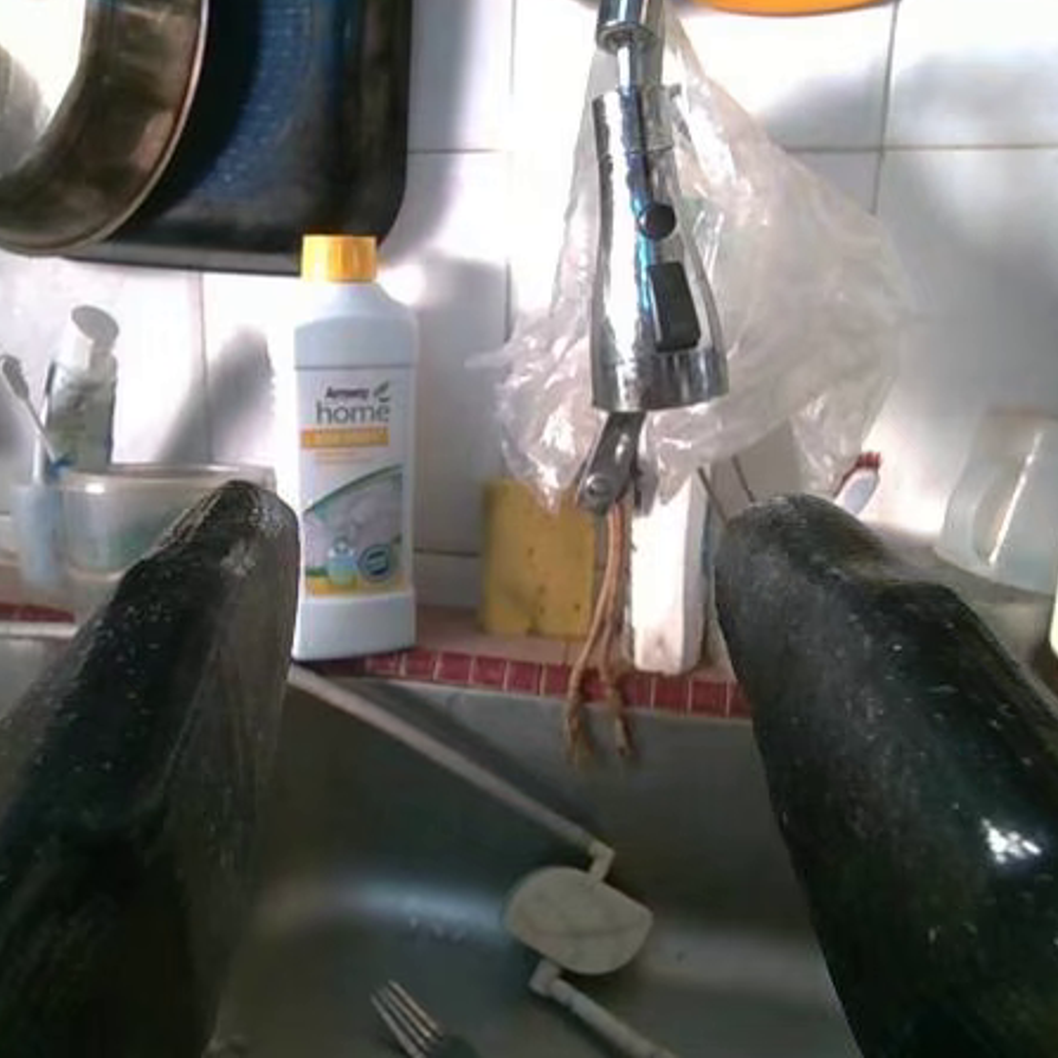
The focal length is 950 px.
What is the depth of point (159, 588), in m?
0.07
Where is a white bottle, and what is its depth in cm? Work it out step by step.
Position in the image: (346, 353)
Edges: (343, 237), (343, 656)
Apparent span = 656 - 237 = 419 px
Physical span ≈ 22.8 cm
Distance from the camera = focal length · physical span / apparent span = 950 · 22.8 / 419 = 51.7 cm
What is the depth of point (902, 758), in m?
0.07
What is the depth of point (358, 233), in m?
0.55
